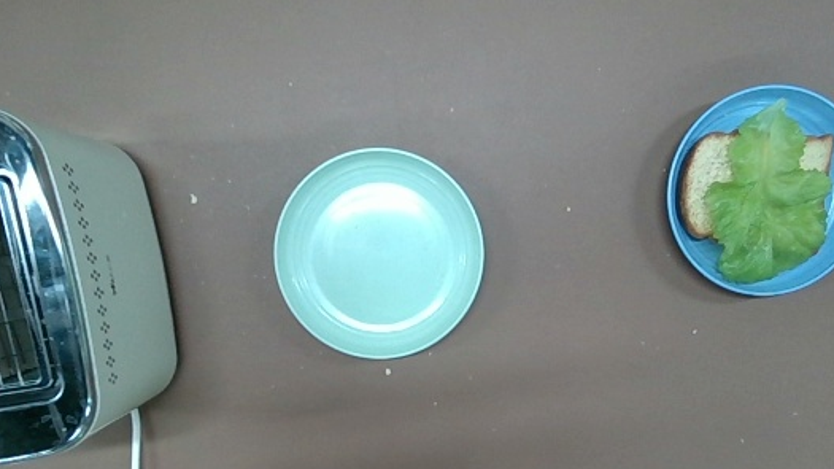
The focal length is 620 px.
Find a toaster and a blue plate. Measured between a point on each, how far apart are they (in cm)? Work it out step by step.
Toaster: at (34, 210), depth ≈ 41.9 cm
Blue plate: at (815, 113), depth ≈ 59.4 cm
Gap across the image ≈ 66.1 cm
Depth gap = 59.4 − 41.9 = 17.5 cm
Distance = √(gap across the image² + depth gap²) = √(66.1² + 17.5²) = 68.4 cm
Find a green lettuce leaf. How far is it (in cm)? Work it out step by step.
Location: (769, 217)
Edges: (731, 147), (798, 264)
Span in pixels = √((798 − 731)² + (264 − 147)²) = 135 px
Real span ≈ 13.4 cm
Depth = focal length × real span / span in pixels = 620 × 13.4 / 135 = 61.5 cm
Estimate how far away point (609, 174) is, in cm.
60.6
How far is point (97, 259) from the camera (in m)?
0.467
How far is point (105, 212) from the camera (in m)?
0.495
